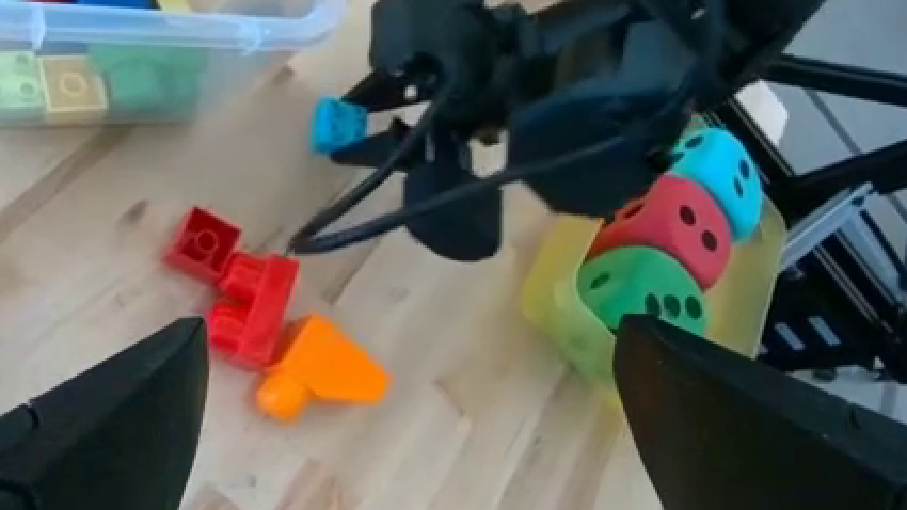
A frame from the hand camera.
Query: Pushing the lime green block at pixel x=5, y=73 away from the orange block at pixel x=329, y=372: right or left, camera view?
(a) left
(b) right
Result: a
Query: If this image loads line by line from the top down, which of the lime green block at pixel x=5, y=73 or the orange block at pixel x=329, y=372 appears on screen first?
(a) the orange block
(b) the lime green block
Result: b
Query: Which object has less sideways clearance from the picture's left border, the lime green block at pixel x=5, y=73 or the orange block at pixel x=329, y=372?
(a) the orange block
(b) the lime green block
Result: b
